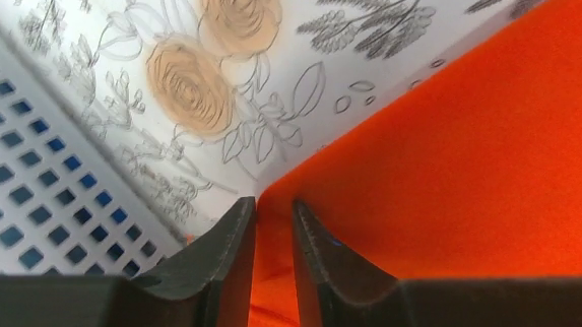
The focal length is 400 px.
**Depth estimate for the fabric at (477, 177), please. Measure in cm.**
11.4 centimeters

**Work out how far left or right the fabric at (477, 177) is from the claw. Measure in cm.**
right by 6.0 centimeters

